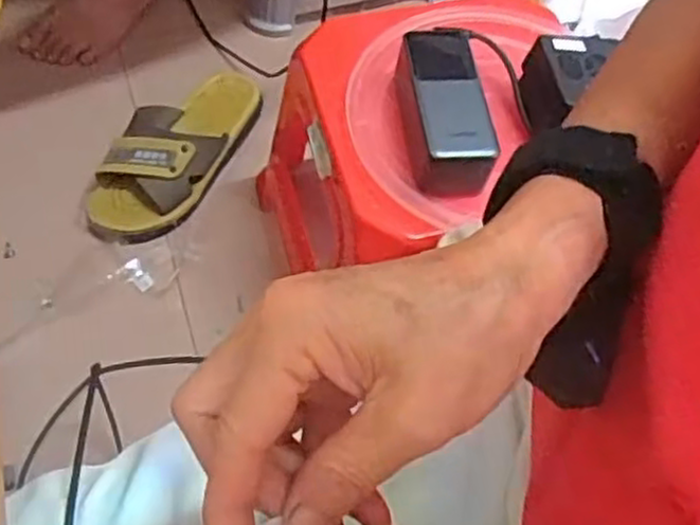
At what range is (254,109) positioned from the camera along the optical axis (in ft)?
3.09

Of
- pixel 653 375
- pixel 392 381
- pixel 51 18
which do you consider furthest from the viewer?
pixel 51 18

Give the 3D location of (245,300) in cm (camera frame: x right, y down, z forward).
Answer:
(-11.5, 3.9, 85.6)

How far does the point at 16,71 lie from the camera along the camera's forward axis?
3.103 ft

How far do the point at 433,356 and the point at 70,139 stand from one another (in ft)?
2.58

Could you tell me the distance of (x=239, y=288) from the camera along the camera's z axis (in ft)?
2.83

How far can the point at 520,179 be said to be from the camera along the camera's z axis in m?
0.28

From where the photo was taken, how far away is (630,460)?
30.1cm

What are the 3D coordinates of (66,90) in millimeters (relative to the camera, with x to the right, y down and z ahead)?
(-364, -221, 960)

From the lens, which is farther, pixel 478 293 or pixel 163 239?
pixel 163 239

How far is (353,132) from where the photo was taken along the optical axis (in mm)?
636

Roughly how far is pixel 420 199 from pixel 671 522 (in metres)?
0.35

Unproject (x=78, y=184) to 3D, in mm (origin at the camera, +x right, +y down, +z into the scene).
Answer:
(-318, -92, 889)

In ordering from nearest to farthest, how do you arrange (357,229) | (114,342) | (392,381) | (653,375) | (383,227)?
(392,381), (653,375), (383,227), (357,229), (114,342)

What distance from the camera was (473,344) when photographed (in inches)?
9.01

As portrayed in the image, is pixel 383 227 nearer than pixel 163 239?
Yes

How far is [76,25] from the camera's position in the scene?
3.194 ft

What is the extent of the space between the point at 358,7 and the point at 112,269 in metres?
0.54

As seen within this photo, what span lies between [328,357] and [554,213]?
3.48 inches

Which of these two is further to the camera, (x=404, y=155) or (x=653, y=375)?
(x=404, y=155)

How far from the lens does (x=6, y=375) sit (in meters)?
0.77

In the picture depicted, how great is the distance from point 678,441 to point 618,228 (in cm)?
7.7

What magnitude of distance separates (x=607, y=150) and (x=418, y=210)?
0.34 m
